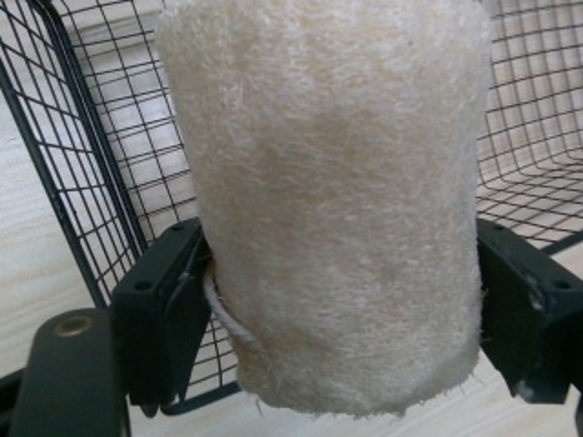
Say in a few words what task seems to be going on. Moving a loofah into or out of a basket
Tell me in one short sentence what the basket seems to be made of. It seems to be made of black metal wire.
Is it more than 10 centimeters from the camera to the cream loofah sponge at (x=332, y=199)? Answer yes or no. No
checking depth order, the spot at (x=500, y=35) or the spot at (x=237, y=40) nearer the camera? Between the spot at (x=500, y=35) and the spot at (x=237, y=40), the lens is nearest to the spot at (x=237, y=40).
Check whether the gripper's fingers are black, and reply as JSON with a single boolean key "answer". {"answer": true}
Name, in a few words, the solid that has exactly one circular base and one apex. A cone
